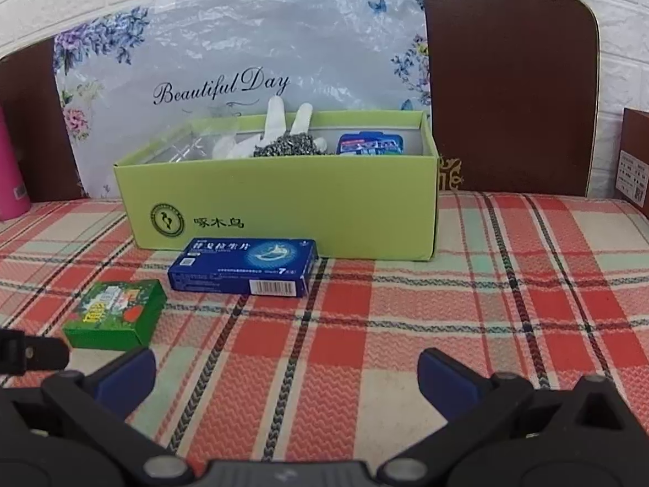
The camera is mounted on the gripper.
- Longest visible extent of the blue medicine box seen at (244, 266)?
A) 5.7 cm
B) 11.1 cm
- B)
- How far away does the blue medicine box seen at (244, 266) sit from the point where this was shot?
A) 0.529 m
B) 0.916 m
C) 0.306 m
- C)
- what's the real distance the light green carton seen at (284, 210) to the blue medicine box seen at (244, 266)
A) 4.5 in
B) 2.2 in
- B)
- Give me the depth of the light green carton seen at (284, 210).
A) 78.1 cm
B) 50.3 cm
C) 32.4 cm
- C)
